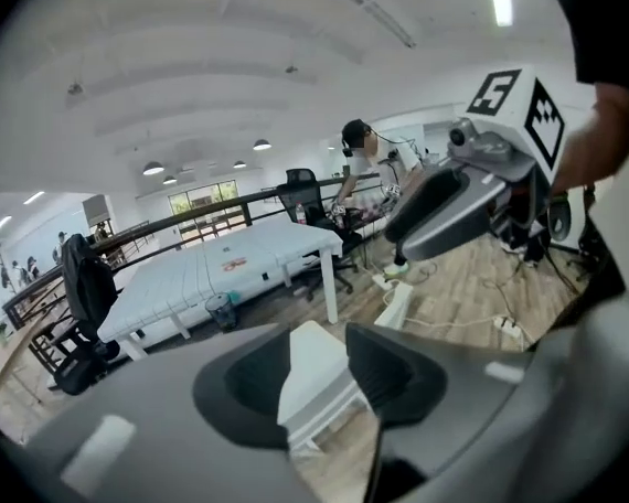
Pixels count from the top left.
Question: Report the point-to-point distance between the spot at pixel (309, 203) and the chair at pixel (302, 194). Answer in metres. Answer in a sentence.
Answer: The straight-line distance between the spot at pixel (309, 203) and the chair at pixel (302, 194) is 0.11 m.

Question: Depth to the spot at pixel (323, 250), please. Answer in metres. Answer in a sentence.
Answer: From the viewpoint of this photo, the spot at pixel (323, 250) is 0.96 m away.

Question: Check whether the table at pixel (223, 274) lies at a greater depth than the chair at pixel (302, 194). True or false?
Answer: false

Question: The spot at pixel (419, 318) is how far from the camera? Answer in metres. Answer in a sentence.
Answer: The range from the camera to the spot at pixel (419, 318) is 1.09 m.

